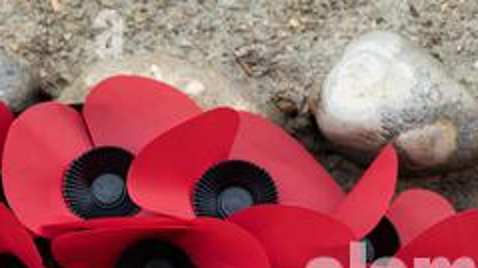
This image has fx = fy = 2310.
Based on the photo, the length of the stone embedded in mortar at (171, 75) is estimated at 7.1 centimeters.
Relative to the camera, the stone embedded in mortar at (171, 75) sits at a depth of 83.4 centimeters.
